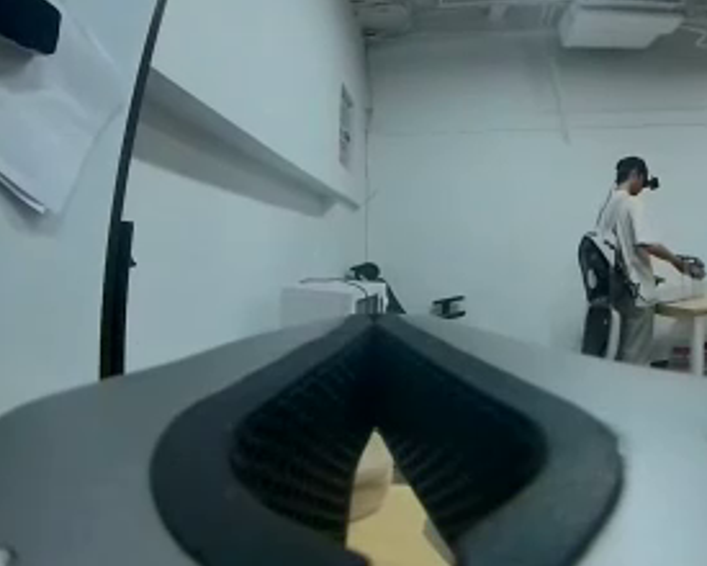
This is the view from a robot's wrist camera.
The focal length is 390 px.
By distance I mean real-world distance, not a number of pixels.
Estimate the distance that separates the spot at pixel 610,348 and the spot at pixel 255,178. ~7 ft.
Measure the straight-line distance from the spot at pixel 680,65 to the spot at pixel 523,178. ~7 ft.
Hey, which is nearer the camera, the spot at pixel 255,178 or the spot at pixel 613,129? The spot at pixel 255,178.
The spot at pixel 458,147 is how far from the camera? ~10 ft.
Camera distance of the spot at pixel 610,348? ~7 ft.
